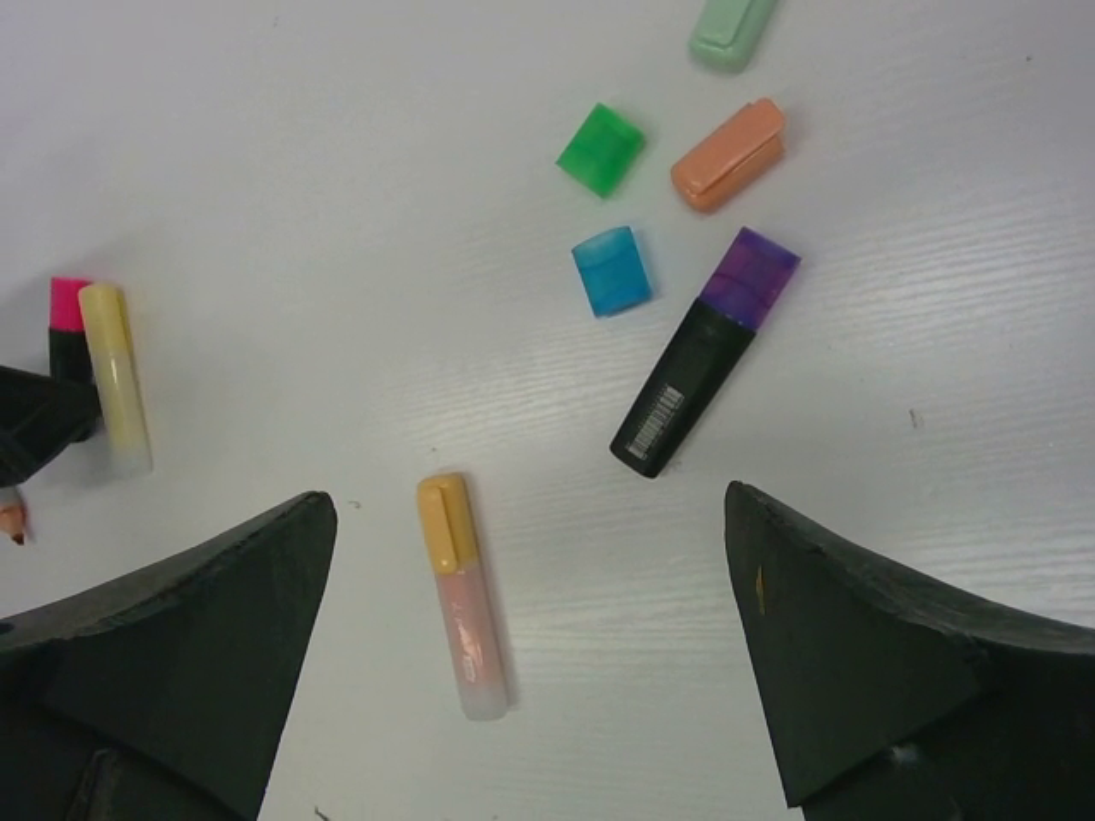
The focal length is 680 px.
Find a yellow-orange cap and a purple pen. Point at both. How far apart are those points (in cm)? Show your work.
Yellow-orange cap: pixel (442, 495), depth ≈ 31.4 cm
Purple pen: pixel (739, 295), depth ≈ 25.4 cm
Gap across the image ≈ 14.7 cm
Depth gap = 31.4 - 25.4 = 6.0 cm
Straight-line distance = √(gap across the image² + depth gap²) = √(14.7² + 6.0²) = 15.9 cm
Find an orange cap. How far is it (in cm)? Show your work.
Location: (743, 146)
Opposite edges: (714, 132), (753, 180)
Apparent span = √((753 - 714)² + (180 - 132)²) = 62 px
Physical span ≈ 2.3 cm
Depth = focal length · physical span / apparent span = 680 · 2.3 / 62 = 25.2 cm
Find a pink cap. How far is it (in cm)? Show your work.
Location: (65, 317)
Opposite edges: (68, 331), (71, 280)
Apparent span = √((71 - 68)² + (331 - 280)²) = 51 px
Physical span ≈ 3.2 cm
Depth = focal length · physical span / apparent span = 680 · 3.2 / 51 = 42.7 cm
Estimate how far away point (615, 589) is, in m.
0.30
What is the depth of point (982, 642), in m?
0.06
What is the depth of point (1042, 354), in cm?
23.1
